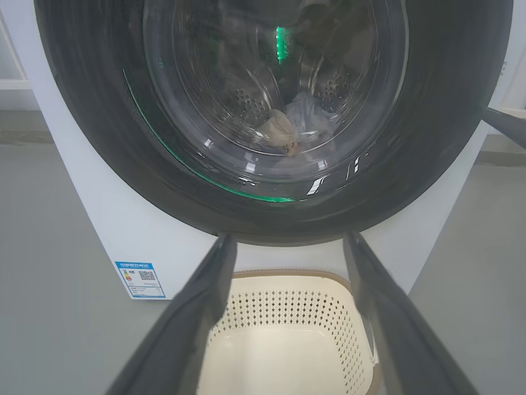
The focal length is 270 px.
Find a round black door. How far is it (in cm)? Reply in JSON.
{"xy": [429, 137], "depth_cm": 31.1}
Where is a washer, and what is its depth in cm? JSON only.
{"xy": [128, 230], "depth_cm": 41.5}
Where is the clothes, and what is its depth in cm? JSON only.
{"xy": [298, 123], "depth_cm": 40.0}
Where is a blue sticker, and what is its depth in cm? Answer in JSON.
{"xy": [139, 279], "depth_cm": 48.2}
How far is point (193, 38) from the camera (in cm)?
31.6
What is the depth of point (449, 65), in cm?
26.9
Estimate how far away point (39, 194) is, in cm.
78.4
